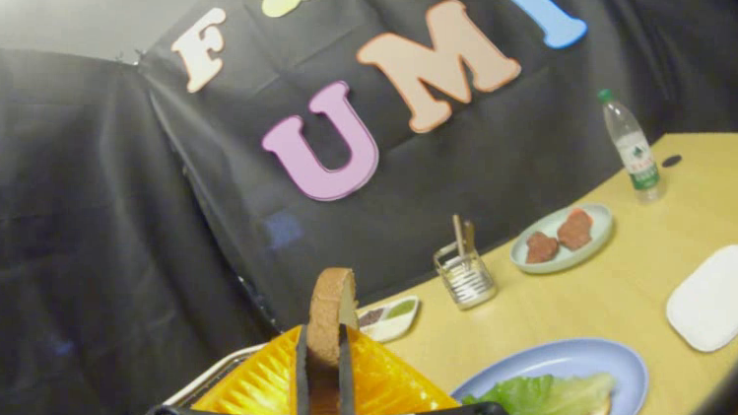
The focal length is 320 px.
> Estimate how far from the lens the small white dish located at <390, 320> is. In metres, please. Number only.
0.609
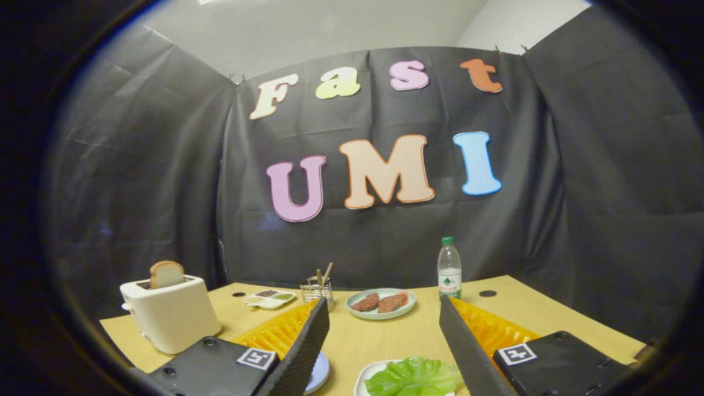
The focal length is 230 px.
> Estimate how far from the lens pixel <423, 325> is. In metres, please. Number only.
0.433
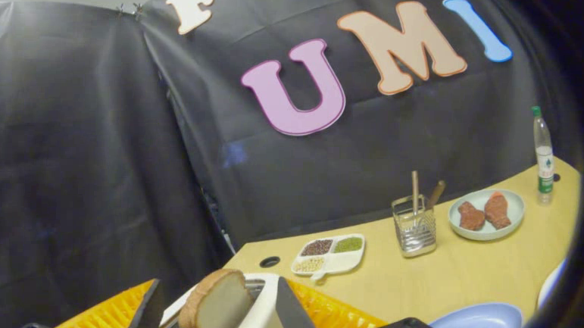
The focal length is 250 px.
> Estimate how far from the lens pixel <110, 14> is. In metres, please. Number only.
0.758
